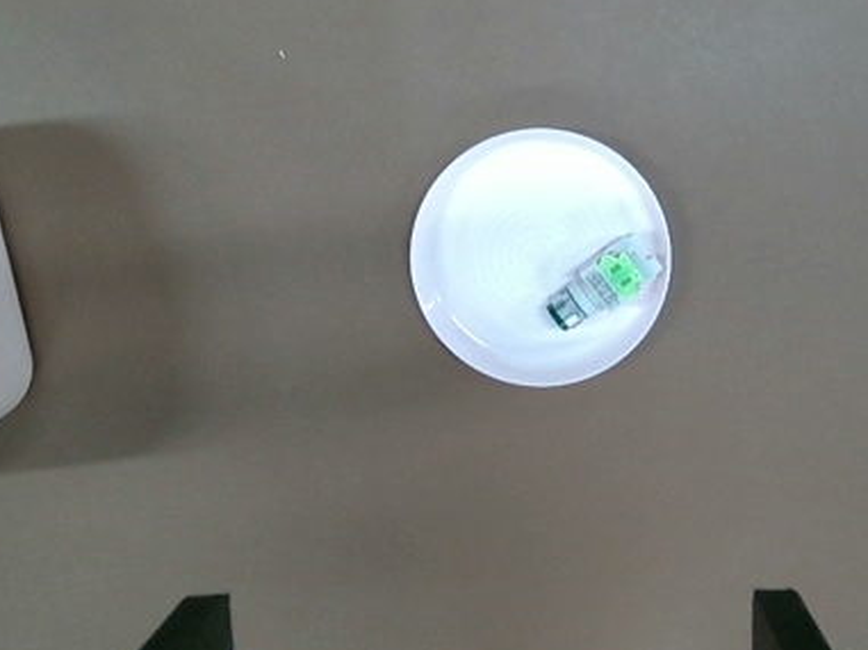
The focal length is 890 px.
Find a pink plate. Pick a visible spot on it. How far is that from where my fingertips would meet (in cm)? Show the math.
Where the fingertips would meet: at (493, 607), depth ≈ 16.4 cm
Pink plate: at (481, 272), depth ≈ 63.9 cm
Forward = object depth − fingertip depth = 63.9 − 16.4 = 47.5 cm
Right of the fingertips ≈ -4.0 cm
Down from the fingertips ≈ -7.0 cm
Distance = √(forward² + right² + down²) = √(47.5² + (-4.0)² + (-7.0)²) = 48.2 cm
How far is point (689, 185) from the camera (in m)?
0.629
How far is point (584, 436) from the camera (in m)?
0.664
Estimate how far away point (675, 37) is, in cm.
61.0
